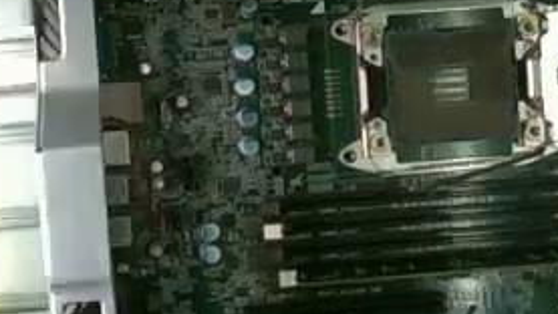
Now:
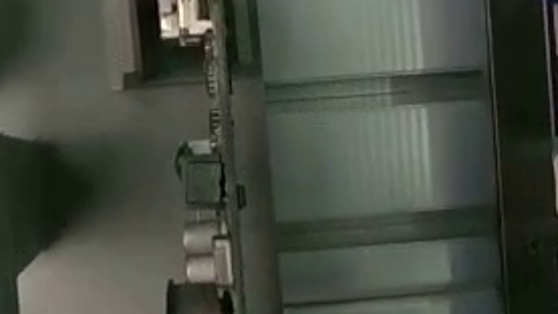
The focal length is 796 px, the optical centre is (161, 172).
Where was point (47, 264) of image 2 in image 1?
out of view
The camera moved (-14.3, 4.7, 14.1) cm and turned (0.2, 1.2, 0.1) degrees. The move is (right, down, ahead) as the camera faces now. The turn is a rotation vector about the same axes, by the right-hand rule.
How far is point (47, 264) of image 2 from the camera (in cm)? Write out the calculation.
Same point in image 1: out of view, so can't triangulate
Depth ≈ 21.7 cm
